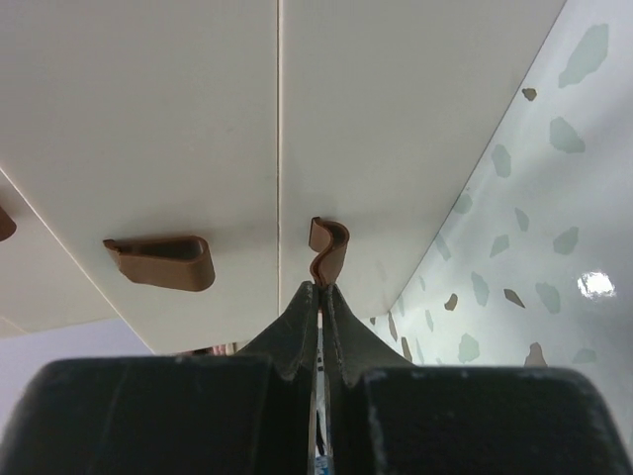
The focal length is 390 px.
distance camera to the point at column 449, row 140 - 13 cm
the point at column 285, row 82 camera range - 10 cm
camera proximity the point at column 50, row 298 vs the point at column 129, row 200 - the point at column 129, row 200
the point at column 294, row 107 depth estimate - 11 cm
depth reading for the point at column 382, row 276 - 22 cm
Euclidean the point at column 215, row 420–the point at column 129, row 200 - 11 cm
